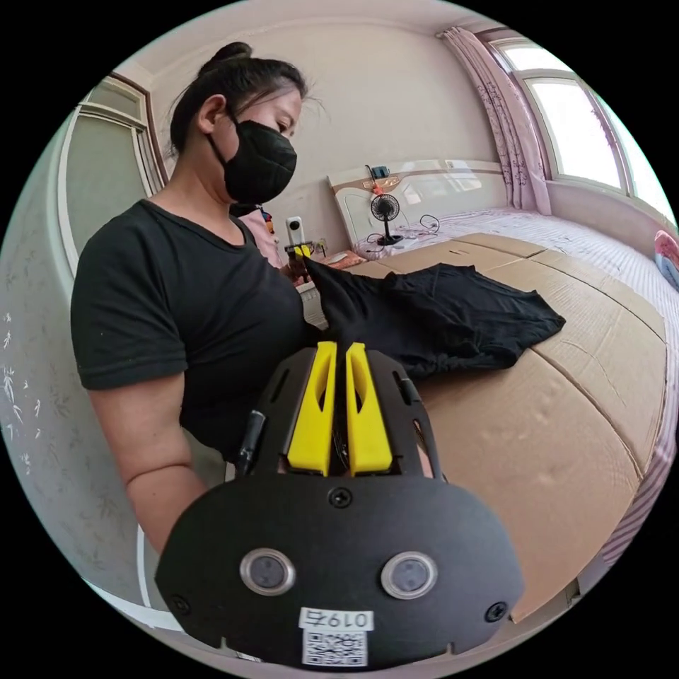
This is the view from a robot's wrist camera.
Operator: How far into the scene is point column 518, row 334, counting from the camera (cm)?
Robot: About 31cm
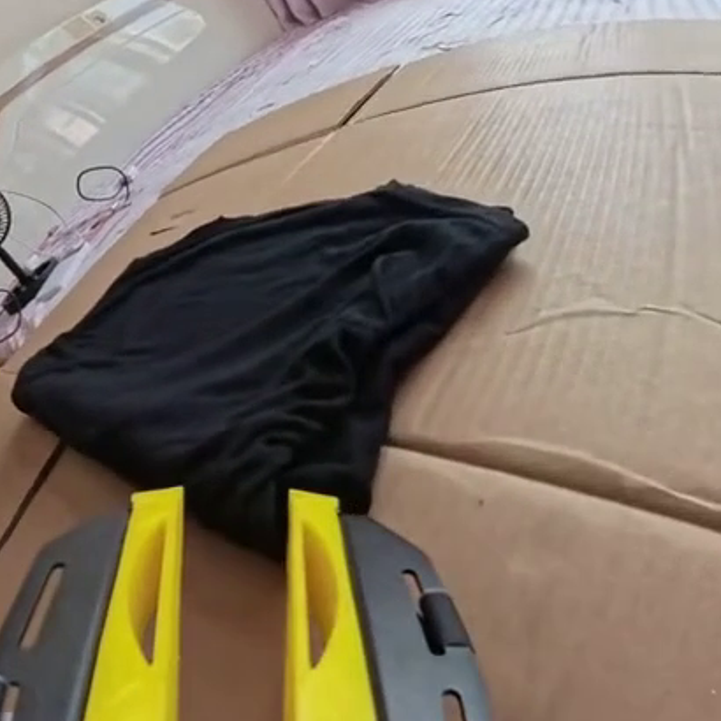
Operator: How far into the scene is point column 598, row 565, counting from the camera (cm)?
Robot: About 18cm
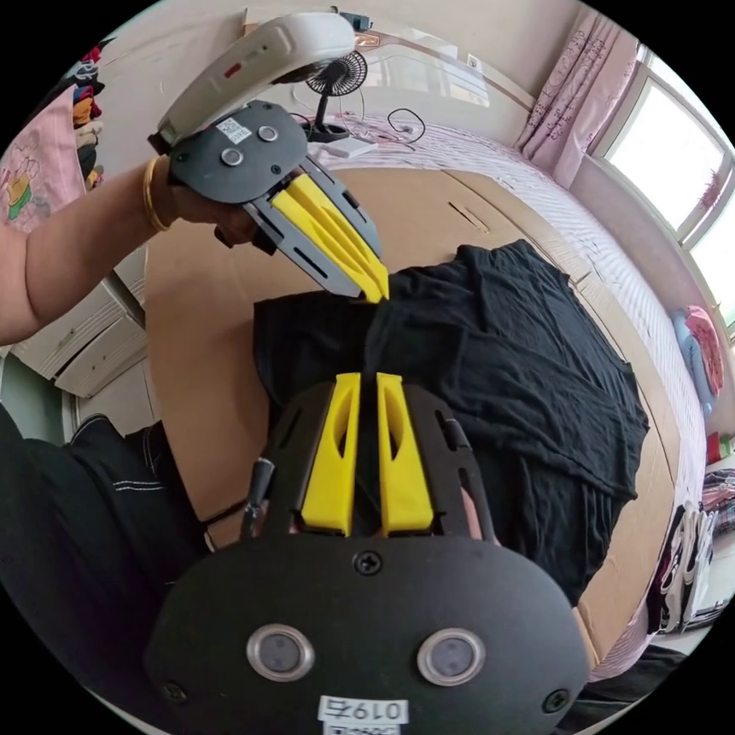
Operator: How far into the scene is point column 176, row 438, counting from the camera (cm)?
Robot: About 20cm
